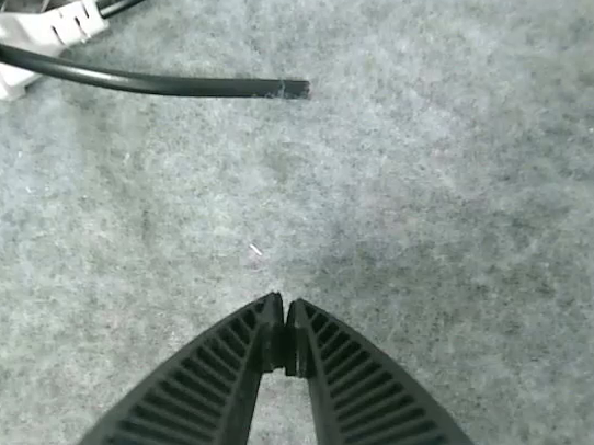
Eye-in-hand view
- Is the separation between pixel x=101, y=216 and the camera under 7 centimetres?
A. No B. Yes
- A. No
- Estimate the distance that separates pixel x=447, y=170 and pixel x=147, y=356.
A. 10.6 centimetres B. 48.8 centimetres C. 22.8 centimetres D. 4.9 centimetres
- A. 10.6 centimetres
- Please tell me the depth of pixel x=566, y=308 as seen from the camera.
A. 13.7 centimetres B. 8.3 centimetres
- A. 13.7 centimetres
- What's the depth to pixel x=547, y=334?
A. 9.1 centimetres B. 13.7 centimetres
- B. 13.7 centimetres
- Tell me the distance from the camera to pixel x=447, y=170.
A. 14.6 centimetres B. 8.9 centimetres C. 38.7 centimetres D. 23.7 centimetres
- A. 14.6 centimetres
- depth from camera for pixel x=147, y=356
A. 7.7 centimetres B. 15.3 centimetres
- B. 15.3 centimetres
- I want to know how far pixel x=454, y=274 is from the camera.
A. 14.2 centimetres B. 3.6 centimetres C. 7.1 centimetres
- A. 14.2 centimetres
